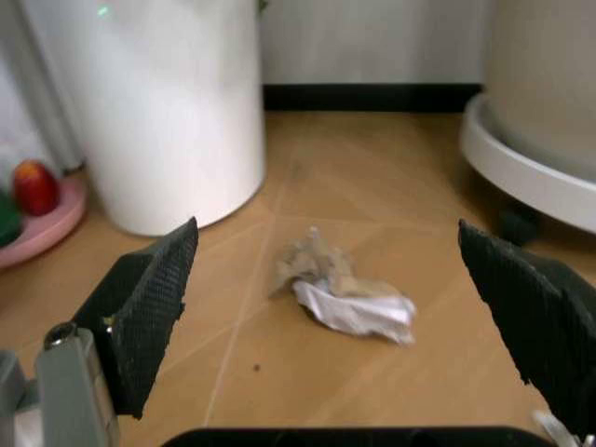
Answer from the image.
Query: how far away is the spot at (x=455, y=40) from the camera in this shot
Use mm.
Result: 797 mm
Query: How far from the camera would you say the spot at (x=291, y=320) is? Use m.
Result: 0.420 m
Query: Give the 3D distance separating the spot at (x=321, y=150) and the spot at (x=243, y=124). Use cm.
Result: 25.5 cm
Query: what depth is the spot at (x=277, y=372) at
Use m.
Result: 0.371 m
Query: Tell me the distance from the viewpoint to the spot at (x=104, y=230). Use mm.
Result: 587 mm
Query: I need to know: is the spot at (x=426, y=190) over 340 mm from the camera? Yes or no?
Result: yes
